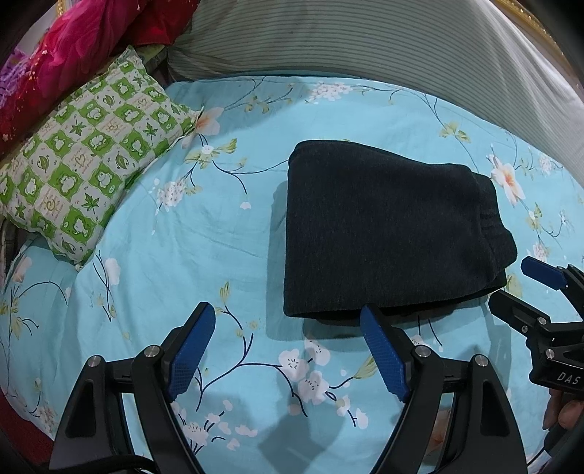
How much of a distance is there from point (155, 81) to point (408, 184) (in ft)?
1.463

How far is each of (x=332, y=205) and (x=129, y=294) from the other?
0.714 feet

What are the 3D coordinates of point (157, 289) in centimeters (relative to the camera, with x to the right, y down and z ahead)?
(-13.2, 4.5, 19.8)

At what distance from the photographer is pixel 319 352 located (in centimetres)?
16.8

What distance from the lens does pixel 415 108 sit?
0.944 ft

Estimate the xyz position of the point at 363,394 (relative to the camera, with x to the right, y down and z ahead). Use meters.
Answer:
(0.061, 0.121, 0.146)

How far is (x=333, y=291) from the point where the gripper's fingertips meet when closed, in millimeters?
31

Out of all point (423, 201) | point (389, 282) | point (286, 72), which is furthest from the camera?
point (286, 72)

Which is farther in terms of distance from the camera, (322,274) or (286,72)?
(286,72)

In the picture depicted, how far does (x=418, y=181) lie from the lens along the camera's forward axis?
6.72 inches

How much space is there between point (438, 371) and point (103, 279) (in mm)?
290

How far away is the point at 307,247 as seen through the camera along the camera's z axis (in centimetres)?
15.4

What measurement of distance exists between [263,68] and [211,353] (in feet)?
1.612

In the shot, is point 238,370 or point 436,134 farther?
point 436,134

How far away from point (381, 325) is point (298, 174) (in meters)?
0.138

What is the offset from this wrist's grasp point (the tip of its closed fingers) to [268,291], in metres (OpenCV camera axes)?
(-0.017, 0.007, 0.066)

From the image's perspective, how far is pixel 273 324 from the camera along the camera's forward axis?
18.2cm

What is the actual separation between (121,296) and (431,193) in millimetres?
320

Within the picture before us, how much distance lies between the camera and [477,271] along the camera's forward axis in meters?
0.138

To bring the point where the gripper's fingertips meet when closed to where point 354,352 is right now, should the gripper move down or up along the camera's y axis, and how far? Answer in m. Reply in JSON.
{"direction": "down", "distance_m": 0.054}

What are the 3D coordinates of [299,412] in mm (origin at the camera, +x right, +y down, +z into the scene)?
(9, 131, 140)

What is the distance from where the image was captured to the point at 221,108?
33.3 centimetres

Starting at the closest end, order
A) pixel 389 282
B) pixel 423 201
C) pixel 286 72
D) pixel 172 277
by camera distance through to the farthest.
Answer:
pixel 389 282 → pixel 423 201 → pixel 172 277 → pixel 286 72

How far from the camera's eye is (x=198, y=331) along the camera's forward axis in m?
0.092

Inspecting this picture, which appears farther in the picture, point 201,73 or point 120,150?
point 201,73

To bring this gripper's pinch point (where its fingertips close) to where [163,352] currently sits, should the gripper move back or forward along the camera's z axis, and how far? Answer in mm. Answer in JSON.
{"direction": "back", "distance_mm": 60}

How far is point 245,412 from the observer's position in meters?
0.141
